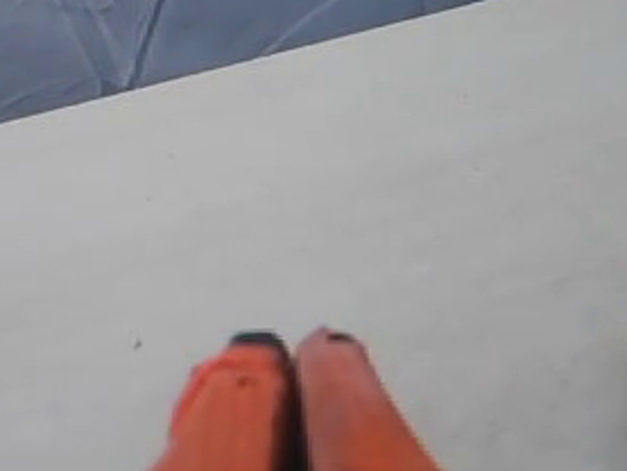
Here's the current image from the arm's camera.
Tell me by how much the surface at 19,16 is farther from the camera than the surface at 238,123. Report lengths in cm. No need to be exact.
12 centimetres.
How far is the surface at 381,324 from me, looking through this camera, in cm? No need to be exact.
52 centimetres.
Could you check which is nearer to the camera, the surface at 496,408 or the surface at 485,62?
The surface at 496,408.
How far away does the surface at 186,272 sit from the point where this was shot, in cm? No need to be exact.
56 centimetres.
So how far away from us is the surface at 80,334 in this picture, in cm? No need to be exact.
53 centimetres.
